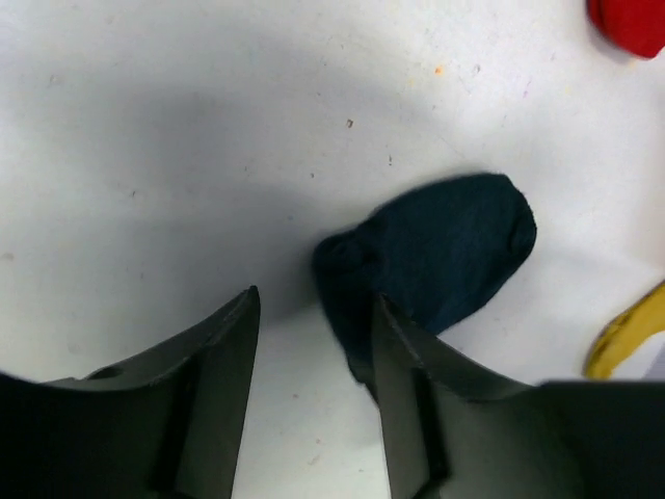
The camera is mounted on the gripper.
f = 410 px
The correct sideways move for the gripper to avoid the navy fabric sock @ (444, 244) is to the left.
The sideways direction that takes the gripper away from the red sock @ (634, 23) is left.
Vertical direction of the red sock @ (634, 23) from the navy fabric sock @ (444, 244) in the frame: up
